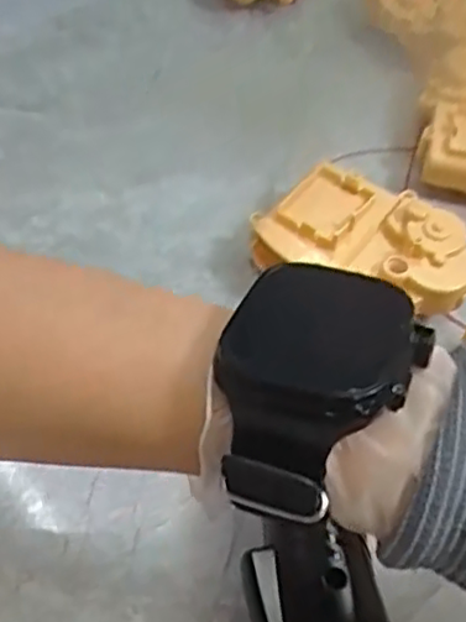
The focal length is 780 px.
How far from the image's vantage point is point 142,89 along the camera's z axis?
1.558 ft

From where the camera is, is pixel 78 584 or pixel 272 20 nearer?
pixel 78 584

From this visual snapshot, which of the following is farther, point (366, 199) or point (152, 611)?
point (366, 199)

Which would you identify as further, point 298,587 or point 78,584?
point 78,584

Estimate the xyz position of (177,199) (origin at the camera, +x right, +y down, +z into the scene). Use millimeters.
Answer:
(-30, -60, 427)

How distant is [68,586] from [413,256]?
0.208 meters

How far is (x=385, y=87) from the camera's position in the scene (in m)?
0.491

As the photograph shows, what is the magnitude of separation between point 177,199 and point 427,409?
27.4cm

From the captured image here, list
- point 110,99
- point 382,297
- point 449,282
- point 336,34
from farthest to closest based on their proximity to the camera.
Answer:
point 336,34 > point 110,99 > point 449,282 > point 382,297

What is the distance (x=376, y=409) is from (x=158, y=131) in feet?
1.138

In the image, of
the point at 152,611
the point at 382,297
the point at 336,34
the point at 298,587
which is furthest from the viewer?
the point at 336,34

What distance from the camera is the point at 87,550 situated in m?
0.308

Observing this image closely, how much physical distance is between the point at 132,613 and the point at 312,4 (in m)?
0.419

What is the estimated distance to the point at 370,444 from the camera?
0.562 feet

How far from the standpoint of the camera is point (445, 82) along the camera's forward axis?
446 mm

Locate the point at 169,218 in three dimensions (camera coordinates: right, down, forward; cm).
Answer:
(-3.5, -5.1, 42.9)

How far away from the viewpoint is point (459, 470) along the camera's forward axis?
0.560 feet

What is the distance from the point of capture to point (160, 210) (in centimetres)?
42.6

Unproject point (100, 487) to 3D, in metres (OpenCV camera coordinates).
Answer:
(-0.055, 0.074, 0.321)

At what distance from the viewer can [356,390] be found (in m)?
0.164

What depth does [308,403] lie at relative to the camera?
0.542ft

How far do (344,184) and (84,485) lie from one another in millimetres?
191

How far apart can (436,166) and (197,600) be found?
9.82 inches
